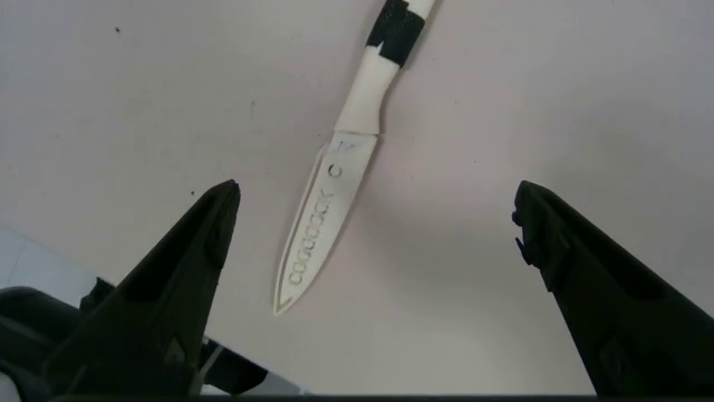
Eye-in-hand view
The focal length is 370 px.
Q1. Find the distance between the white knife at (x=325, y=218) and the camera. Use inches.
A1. ~7.9 inches

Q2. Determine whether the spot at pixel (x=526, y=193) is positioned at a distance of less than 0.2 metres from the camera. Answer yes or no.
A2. yes

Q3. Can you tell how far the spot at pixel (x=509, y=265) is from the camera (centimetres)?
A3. ~19.6 centimetres

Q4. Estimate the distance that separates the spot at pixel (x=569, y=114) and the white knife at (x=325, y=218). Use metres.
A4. ~0.137 metres

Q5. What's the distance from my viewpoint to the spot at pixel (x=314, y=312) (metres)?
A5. ~0.213 metres

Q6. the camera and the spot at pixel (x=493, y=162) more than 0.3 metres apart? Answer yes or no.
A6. no

